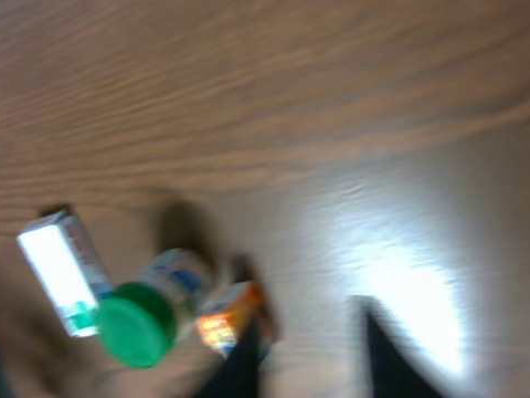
Determine how far the end effector tips are from the ribbed green cap.

Approximately 218 millimetres.

